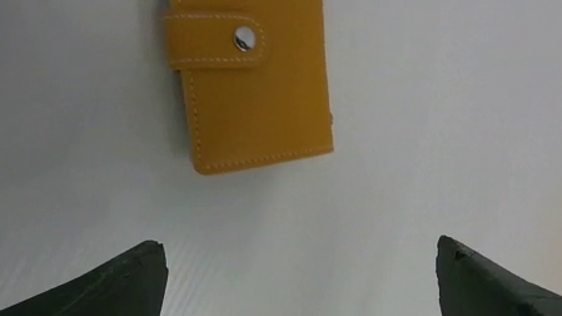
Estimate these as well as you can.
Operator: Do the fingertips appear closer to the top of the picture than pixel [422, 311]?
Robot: Yes.
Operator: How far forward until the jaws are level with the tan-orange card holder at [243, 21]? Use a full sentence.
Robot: The approach depth from the fingertips to the tan-orange card holder is about 0.10m.
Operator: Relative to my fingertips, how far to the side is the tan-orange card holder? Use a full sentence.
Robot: With respect to the gripper tips, the lateral displacement of the tan-orange card holder is 0.02m to the left.
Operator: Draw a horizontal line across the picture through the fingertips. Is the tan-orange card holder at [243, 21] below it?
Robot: No.
